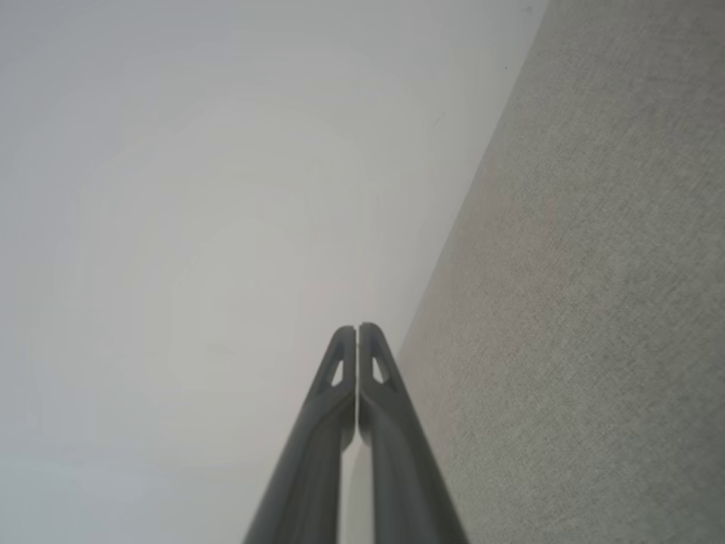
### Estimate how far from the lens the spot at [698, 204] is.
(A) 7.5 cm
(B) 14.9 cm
(B) 14.9 cm

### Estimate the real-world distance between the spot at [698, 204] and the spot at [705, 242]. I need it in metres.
0.016 m

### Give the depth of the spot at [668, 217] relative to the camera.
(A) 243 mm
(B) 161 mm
(B) 161 mm

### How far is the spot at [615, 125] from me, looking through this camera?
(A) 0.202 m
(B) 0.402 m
(A) 0.202 m

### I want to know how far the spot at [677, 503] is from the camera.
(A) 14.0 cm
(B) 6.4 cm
(A) 14.0 cm

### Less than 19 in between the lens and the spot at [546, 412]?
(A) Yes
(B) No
(A) Yes

